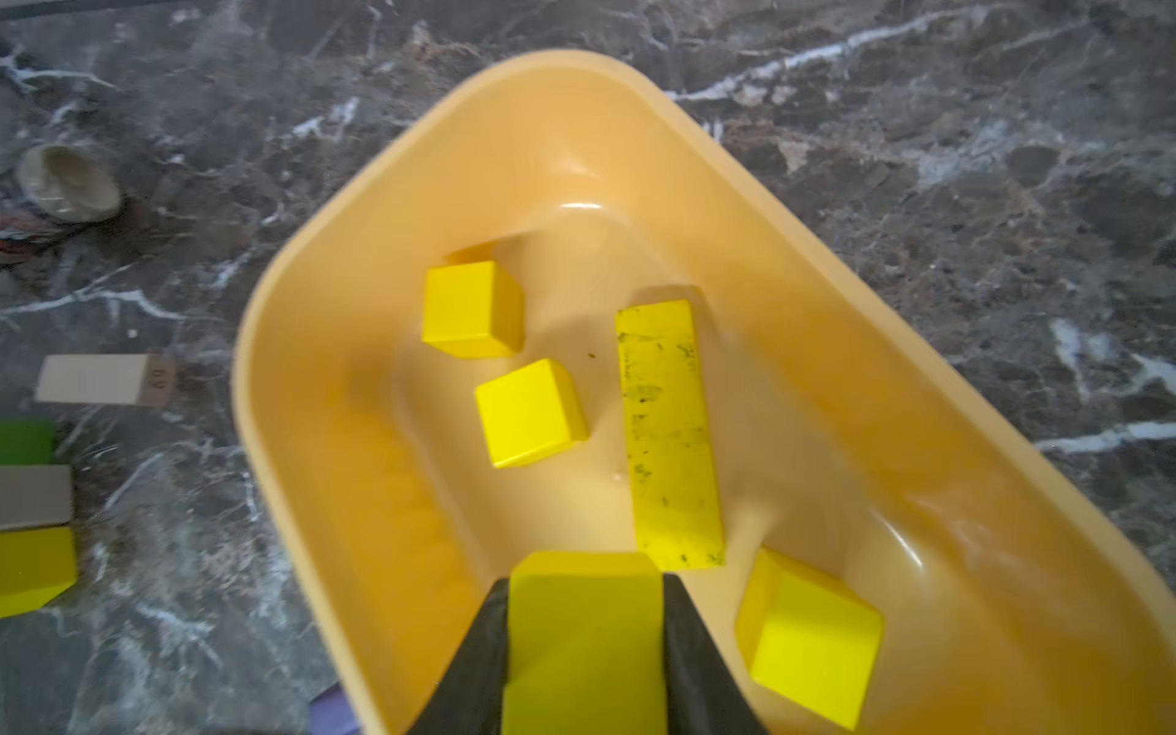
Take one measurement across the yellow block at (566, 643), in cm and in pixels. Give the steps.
True size ≈ 2.8 cm
Opposite edges: (509, 643), (662, 643)
Apparent size = 662 − 509 = 153 px
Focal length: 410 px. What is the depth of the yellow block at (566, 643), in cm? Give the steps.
Distance from the camera = focal length × true size / apparent size = 410 × 2.8 / 153 = 7.5 cm
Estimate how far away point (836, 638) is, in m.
0.12
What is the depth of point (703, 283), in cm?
16.6
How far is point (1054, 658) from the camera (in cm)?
10.2
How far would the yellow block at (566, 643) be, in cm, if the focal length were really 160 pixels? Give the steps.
Distance from the camera = focal length × true size / apparent size = 160 × 2.8 / 153 = 2.9 cm
